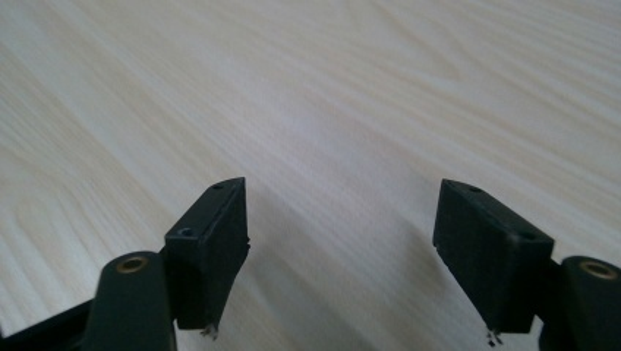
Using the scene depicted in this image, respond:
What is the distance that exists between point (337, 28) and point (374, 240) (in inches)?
4.49

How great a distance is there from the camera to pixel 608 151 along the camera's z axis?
131 mm

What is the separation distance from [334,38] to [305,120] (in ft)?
0.179

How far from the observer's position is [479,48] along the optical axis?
0.521ft

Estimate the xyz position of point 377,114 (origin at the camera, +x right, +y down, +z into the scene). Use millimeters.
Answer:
(30, -27, 140)

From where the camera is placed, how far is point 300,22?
16.9 cm

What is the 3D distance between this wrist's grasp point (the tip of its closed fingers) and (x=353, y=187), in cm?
1.4

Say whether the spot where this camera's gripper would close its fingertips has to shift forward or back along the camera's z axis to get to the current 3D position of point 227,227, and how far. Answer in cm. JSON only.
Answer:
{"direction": "back", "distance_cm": 3.6}

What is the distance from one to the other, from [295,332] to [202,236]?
0.181ft

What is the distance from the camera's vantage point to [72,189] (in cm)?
12.5

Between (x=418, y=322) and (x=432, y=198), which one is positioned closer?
(x=418, y=322)

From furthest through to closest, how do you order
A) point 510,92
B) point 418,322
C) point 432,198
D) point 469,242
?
point 510,92 > point 432,198 > point 418,322 > point 469,242

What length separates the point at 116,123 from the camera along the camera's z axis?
5.48 inches

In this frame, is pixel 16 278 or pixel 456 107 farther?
pixel 456 107

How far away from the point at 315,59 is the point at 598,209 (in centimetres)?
13.2

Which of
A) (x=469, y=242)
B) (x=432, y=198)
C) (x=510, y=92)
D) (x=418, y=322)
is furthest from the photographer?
(x=510, y=92)

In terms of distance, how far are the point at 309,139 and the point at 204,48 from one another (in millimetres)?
77

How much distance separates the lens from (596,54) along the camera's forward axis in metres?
0.156

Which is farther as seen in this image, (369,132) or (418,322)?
(369,132)

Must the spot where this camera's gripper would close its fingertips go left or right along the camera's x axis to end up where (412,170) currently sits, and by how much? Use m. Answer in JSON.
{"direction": "right", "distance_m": 0.032}

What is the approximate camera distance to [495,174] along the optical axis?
12.6 centimetres

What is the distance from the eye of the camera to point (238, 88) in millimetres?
148

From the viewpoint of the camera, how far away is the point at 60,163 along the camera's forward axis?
13.0 cm

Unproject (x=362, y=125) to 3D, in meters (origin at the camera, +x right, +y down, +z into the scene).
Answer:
(0.023, -0.022, 0.138)

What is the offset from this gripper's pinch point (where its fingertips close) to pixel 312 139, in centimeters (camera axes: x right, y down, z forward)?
(-0.8, -2.2, 2.2)

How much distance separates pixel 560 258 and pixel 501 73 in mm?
87

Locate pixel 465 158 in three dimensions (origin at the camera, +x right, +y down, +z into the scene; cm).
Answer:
(6.3, -0.7, 13.0)
